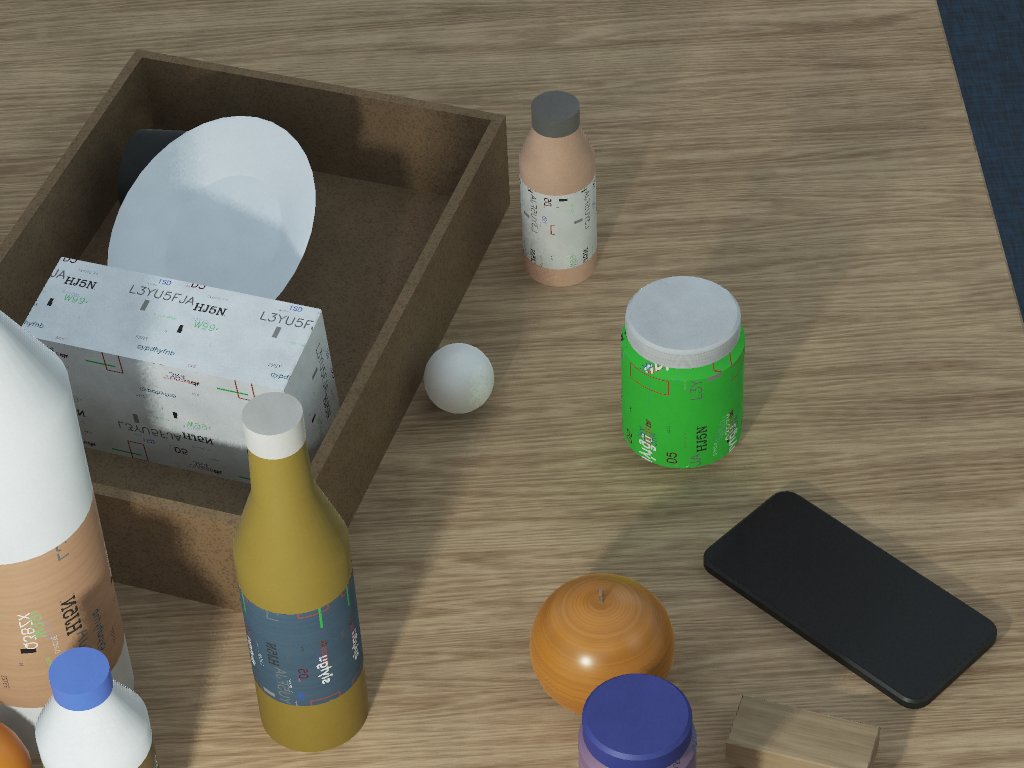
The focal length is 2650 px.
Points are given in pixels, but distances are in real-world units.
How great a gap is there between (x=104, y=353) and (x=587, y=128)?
0.434m

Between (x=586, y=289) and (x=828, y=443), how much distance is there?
0.660 feet

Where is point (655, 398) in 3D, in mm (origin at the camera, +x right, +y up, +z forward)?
(83, -8, 1535)

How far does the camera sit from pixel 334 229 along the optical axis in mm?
1739

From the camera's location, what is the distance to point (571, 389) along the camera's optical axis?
5.344ft

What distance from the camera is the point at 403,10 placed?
191.2 cm

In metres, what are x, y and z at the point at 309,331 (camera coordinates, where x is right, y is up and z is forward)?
(-0.116, 0.030, 1.520)

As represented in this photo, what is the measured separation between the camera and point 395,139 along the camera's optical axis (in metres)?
1.739

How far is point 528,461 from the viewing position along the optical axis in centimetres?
158.7

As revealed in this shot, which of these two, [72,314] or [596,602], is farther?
[72,314]

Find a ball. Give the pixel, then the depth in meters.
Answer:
(458, 378), 1.587 meters

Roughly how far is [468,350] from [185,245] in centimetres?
20.1

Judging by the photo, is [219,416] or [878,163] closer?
[219,416]

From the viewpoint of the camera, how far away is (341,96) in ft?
5.668

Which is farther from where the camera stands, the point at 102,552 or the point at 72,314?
the point at 72,314

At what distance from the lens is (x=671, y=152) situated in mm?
1787

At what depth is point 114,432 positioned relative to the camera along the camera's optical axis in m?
1.582

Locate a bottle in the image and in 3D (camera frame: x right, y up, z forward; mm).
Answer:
[558, 193], at (29, 118, 1641)

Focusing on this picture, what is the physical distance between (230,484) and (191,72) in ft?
1.061
